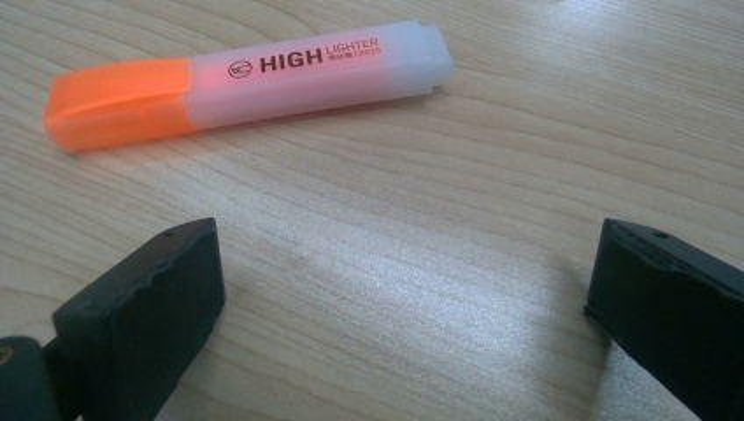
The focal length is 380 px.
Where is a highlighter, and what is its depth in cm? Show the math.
Location: (137, 100)
Edges: (46, 114), (447, 50)
Span in pixels = √((447 − 46)² + (114 − 50)²) = 406 px
Actual span ≈ 12.0 cm
Distance = focal length × actual span / span in pixels = 380 × 12.0 / 406 = 11.2 cm
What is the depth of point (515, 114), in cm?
12.4
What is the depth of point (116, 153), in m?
0.118
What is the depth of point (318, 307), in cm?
9.7
